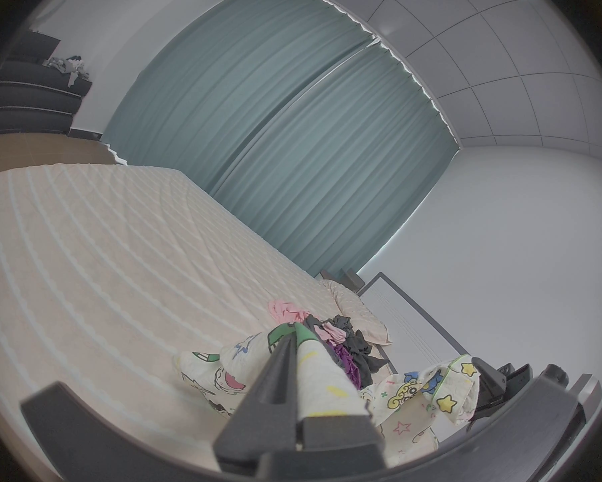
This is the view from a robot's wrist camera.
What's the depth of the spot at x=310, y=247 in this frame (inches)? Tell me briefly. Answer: From the lens, the spot at x=310, y=247 is about 71.2 inches away.
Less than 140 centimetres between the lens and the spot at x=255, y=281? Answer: yep
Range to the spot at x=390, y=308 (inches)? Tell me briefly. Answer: Looking through the camera, the spot at x=390, y=308 is about 51.5 inches away.
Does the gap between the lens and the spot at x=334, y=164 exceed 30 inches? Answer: yep
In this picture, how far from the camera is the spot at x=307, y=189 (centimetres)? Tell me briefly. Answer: The spot at x=307, y=189 lies at roughly 161.7 centimetres from the camera.
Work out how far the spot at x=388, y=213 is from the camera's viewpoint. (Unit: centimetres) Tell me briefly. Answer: The distance from the camera to the spot at x=388, y=213 is 182.1 centimetres.
